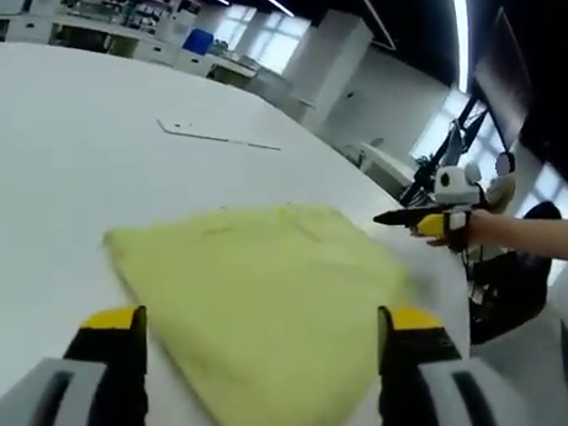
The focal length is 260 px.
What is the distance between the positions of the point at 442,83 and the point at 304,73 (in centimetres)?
281.4

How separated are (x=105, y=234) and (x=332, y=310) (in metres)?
0.215

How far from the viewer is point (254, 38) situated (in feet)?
17.904

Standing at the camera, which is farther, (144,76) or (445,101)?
(445,101)

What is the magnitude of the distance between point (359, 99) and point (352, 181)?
497.1 cm

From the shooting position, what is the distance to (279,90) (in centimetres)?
261.7

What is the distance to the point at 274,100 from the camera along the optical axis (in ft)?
8.653

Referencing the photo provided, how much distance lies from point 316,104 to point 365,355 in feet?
15.091

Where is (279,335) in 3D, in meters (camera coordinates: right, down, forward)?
(-0.002, 0.095, 0.187)

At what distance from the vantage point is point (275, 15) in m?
5.134

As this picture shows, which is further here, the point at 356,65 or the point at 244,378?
the point at 356,65

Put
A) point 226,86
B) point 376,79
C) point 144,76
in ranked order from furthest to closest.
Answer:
point 376,79
point 226,86
point 144,76

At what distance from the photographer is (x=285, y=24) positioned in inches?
199.47

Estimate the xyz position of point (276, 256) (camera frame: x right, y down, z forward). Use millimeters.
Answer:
(-7, 45, 266)

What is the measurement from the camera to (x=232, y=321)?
174 millimetres

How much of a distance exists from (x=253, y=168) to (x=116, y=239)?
0.285m

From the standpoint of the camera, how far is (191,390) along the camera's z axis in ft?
0.388

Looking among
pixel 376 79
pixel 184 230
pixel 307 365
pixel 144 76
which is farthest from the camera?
pixel 376 79

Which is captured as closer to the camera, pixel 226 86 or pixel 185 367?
pixel 185 367

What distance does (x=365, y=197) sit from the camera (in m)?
0.660

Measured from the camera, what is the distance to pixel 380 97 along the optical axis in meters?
4.696

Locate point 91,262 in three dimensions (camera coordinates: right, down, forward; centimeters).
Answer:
(-13.2, 3.7, 14.2)

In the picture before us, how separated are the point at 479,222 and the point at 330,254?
0.287m
